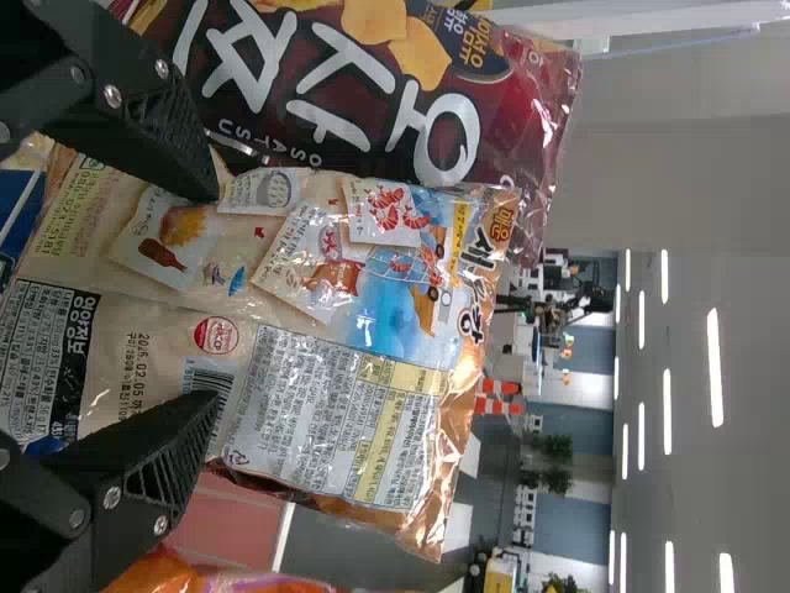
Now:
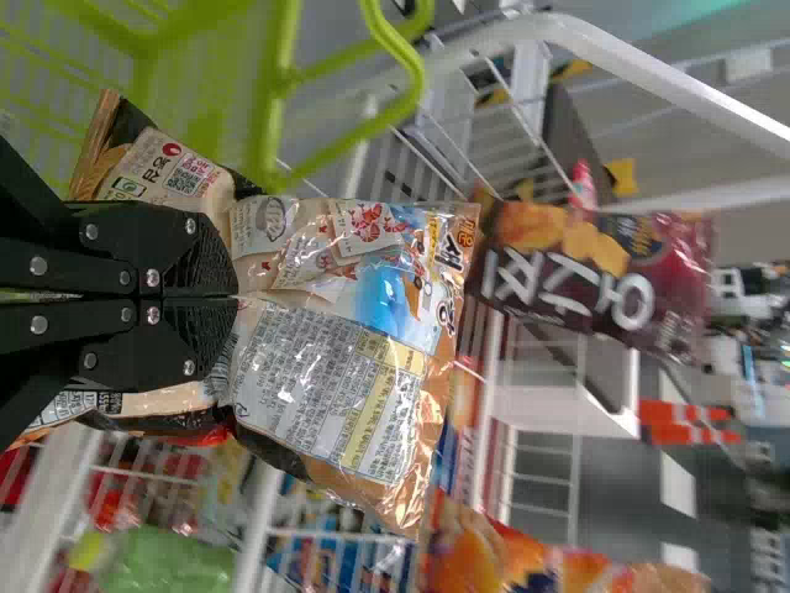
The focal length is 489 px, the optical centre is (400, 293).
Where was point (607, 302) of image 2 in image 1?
[404, 129]
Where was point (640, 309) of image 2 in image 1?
[455, 155]
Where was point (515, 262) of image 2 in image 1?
[244, 26]
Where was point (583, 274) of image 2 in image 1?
[369, 73]
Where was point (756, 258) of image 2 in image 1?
[564, 243]
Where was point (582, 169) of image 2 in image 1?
hidden
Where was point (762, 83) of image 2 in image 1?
[598, 66]
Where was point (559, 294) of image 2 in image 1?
[322, 106]
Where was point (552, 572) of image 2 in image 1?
out of view
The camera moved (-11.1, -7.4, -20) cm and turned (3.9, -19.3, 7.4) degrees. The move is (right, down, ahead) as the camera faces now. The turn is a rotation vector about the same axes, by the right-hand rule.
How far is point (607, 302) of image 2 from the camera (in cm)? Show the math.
Match in image 1: (404, 129)
Lens distortion: small
With the camera's turn undone = (404, 129) rotated by (-3.9, 19.3, -7.4) degrees = (553, 148)
Shift in y = 148 - 302 = -154 px
Pixels from centre = 148 - 293 = -145 px
Depth = (focal length × move down - pixels from centre × move ahead) / shift = (489 × (-7.4) - (-145) × (-20)) / (-154) = (-3618.6 - 2900) / (-154) = -6518.6 / (-154) = 42.3 cm
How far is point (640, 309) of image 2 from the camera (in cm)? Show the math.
Match in image 1: (455, 155)
Lens distortion: small
With the camera's turn undone = (455, 155) rotated by (-3.9, 19.3, -7.4) degrees = (614, 162)
Shift in y = 162 - 309 = -147 px
Pixels from centre = 162 - 293 = -131 px
Depth = (focal length × move down - pixels from centre × move ahead) / shift = (489 × (-7.4) - (-131) × (-20)) / (-147) = (-3618.6 - 2620) / (-147) = -6238.6 / (-147) = 42.4 cm
